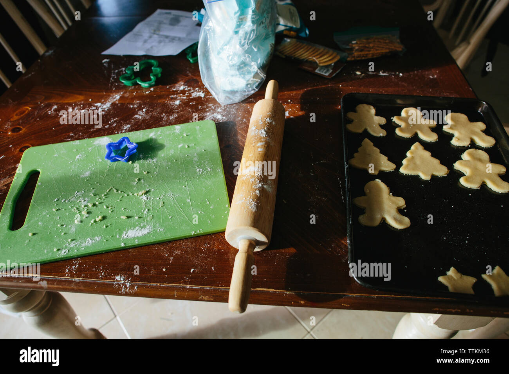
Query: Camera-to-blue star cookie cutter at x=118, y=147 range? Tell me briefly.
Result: Roughly 0.64 meters from the viewpoint.
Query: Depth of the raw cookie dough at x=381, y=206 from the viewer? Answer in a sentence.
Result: The raw cookie dough at x=381, y=206 sits about 0.56 meters away.
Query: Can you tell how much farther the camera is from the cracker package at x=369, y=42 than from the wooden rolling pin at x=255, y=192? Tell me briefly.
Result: Something like 0.30 meters.
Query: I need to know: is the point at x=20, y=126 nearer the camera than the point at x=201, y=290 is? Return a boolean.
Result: false
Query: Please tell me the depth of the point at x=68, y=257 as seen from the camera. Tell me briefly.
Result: Roughly 0.52 meters.
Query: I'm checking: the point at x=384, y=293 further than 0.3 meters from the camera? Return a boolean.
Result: true
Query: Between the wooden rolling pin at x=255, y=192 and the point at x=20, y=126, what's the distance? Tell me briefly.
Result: approx 0.51 meters
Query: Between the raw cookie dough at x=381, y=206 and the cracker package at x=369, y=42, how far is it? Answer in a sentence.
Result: I get 0.44 meters.
